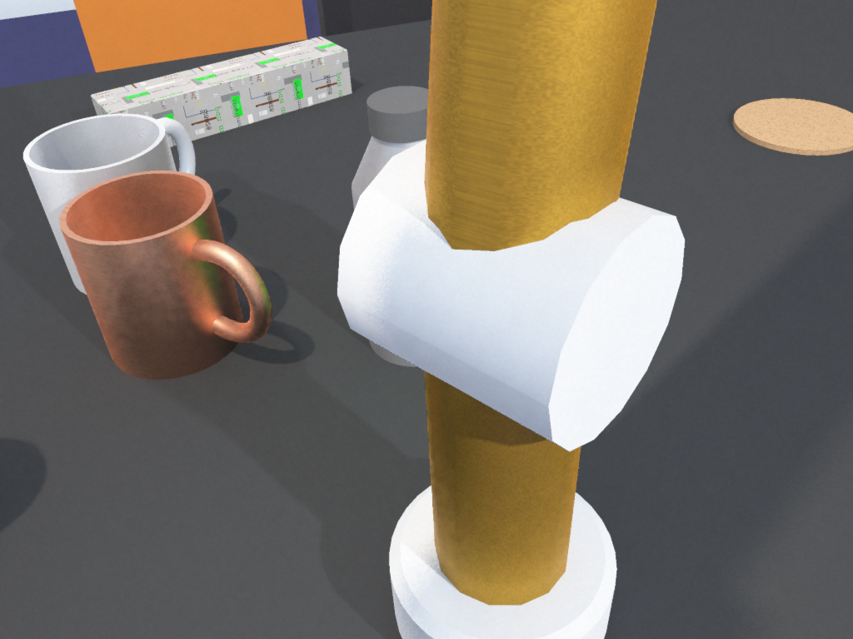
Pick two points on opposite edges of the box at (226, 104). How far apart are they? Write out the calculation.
Real span ≈ 5.6 cm
Endpoints: (216, 63), (232, 128)
Apparent span = √((232 - 216)² + (128 - 63)²) = 67 px
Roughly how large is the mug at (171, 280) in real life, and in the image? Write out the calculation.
Real span ≈ 10.6 cm
Endpoints: (129, 174), (207, 368)
Apparent span = √((207 - 129)² + (368 - 174)²) = 209 px
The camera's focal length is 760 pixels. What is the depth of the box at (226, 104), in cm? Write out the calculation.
Depth = focal length × real span / apparent span = 760 × 5.6 / 67 = 63.5 cm
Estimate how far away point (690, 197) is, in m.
0.50
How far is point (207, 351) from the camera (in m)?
0.38
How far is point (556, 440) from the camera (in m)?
0.17
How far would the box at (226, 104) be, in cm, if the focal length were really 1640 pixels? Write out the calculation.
Depth = focal length × real span / apparent span = 1640 × 5.6 / 67 = 137.1 cm
